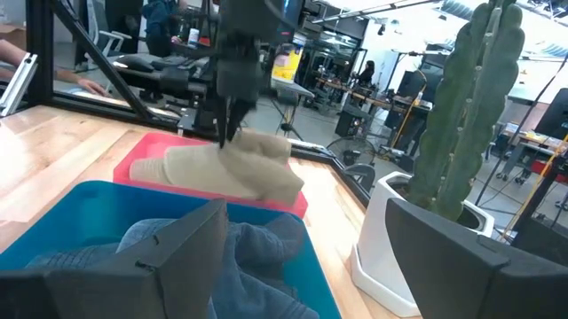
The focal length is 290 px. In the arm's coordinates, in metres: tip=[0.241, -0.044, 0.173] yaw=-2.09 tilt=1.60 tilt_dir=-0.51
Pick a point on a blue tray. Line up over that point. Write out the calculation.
Blue tray: pixel (90, 220)
Where the gripper would land: below the picture
Error right in the picture: about -0.186 m
Error up in the picture: about 0.183 m
Picture right, in the arm's axes = (cos(yaw), sin(yaw)) = (cos(-2.09), sin(-2.09)) = (-0.496, -0.868)
Picture up, in the arm's axes = (-sin(yaw), cos(yaw)) = (0.868, -0.496)
Move = error right * picture right + error up * picture up = -0.186 * (-0.496, -0.868) + 0.183 * (0.868, -0.496) = (0.251, 0.071) m
Goal = tip + move = (0.241, -0.044) + (0.251, 0.071) = (0.492, 0.027) m
Length of the move = sqrt(0.251^2 + 0.071^2) = 0.261 m
Lined up to begin with (within 0.02 m)? 0.261 >= 0.02, so no
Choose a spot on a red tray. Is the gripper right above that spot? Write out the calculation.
Red tray: pixel (151, 147)
Where the gripper would land: below the picture
Error right in the picture: about -0.196 m
Error up in the picture: about 0.352 m
Picture right, in the arm's axes = (cos(yaw), sin(yaw)) = (cos(-2.09), sin(-2.09)) = (-0.496, -0.868)
Picture up, in the arm's axes = (-sin(yaw), cos(yaw)) = (0.868, -0.496)
Move = error right * picture right + error up * picture up = -0.196 * (-0.496, -0.868) + 0.352 * (0.868, -0.496) = (0.403, -0.004) m
Goal = tip + move = (0.241, -0.044) + (0.403, -0.004) = (0.644, -0.048) m
Length of the move = sqrt(0.403^2 + (-0.004)^2) = 0.403 m
Lined up (within 0.02 m)? 0.403 >= 0.02, so no
